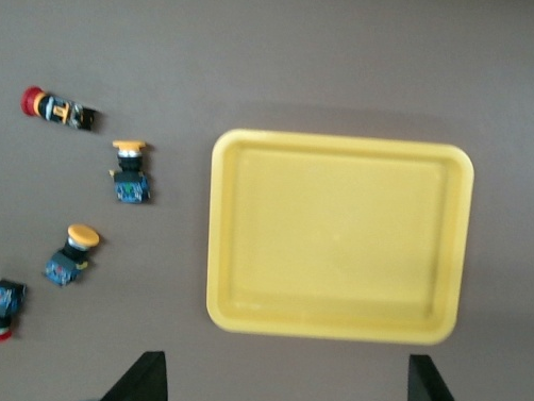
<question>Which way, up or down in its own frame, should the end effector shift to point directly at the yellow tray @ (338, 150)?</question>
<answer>Up</answer>
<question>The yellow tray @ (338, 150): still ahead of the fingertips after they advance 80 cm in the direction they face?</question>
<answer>No</answer>
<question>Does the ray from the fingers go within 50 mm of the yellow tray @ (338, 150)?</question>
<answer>No</answer>
